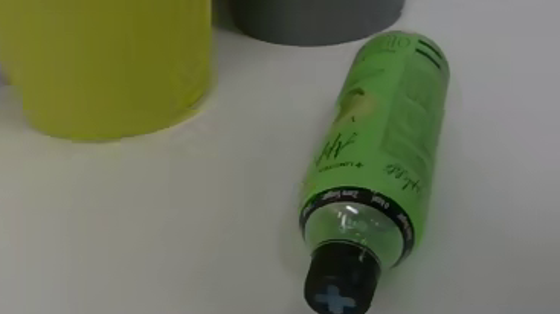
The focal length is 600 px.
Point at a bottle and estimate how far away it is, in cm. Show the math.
Location: (370, 192)
Edge pixels: (311, 165), (429, 186)
Size in pixels = √((429 - 311)² + (186 - 165)²) = 120 px
True size ≈ 5.7 cm
Depth = focal length × true size / size in pixels = 600 × 5.7 / 120 = 28.5 cm
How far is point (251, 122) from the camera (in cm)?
43.7
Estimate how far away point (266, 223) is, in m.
0.35
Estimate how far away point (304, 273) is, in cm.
31.7
